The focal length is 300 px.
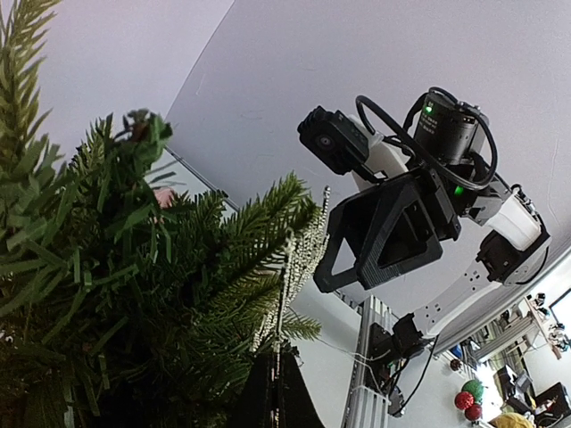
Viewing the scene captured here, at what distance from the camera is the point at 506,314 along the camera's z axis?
318.1 centimetres

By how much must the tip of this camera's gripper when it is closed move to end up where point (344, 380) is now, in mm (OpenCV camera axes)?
(140, 303, 458)

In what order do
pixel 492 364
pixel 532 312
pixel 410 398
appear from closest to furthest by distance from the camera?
pixel 410 398 < pixel 532 312 < pixel 492 364

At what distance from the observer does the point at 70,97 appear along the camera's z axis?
1.309 ft

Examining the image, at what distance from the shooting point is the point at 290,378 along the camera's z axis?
74mm

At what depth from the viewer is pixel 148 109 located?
0.652m

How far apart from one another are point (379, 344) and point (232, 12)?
33.82 inches

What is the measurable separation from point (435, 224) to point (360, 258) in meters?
0.081

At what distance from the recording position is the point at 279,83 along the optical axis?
645 mm

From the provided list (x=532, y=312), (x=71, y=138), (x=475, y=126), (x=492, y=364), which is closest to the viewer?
(x=475, y=126)

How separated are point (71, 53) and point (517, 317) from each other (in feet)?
15.335

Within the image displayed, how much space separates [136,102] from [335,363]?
0.704m

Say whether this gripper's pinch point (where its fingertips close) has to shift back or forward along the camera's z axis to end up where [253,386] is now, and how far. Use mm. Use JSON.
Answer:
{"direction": "back", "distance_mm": 22}

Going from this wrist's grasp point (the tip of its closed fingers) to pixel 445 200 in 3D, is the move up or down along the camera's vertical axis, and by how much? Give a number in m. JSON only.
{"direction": "up", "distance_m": 0.059}

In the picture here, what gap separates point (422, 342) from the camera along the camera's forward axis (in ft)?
1.786

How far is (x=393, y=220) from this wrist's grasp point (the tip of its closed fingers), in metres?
0.133

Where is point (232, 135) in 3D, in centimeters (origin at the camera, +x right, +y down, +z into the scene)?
(-11.1, -18.1, 72.7)

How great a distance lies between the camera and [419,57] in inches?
20.90

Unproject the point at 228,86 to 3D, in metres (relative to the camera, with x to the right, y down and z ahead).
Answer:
(-0.117, -0.291, 0.681)

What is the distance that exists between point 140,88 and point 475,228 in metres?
0.836

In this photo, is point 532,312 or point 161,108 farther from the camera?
point 532,312

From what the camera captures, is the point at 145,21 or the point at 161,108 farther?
the point at 161,108

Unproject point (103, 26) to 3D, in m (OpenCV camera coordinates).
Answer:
(-0.267, -0.279, 0.352)

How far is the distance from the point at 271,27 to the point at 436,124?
1.668 ft

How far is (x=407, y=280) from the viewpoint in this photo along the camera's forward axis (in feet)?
2.459

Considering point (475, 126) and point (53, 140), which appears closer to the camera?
point (475, 126)

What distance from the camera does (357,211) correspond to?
0.806ft
